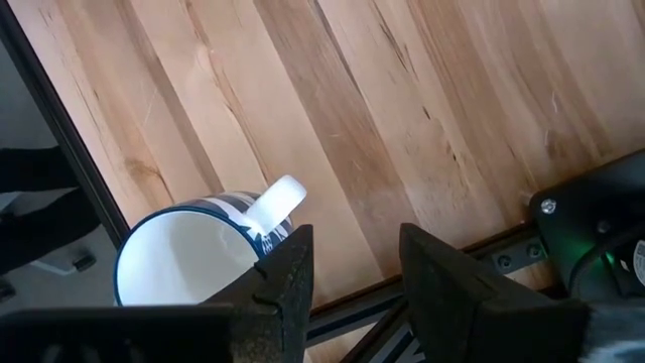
The separation between the fingertips and the white blue-rimmed mug located at (200, 241) measures 167 mm.
From where the picture was taken, the handle located at (276, 203) is about 169 mm away.
Compared with the fingertips, the handle located at (276, 203) sits off to the side by 38 mm left.
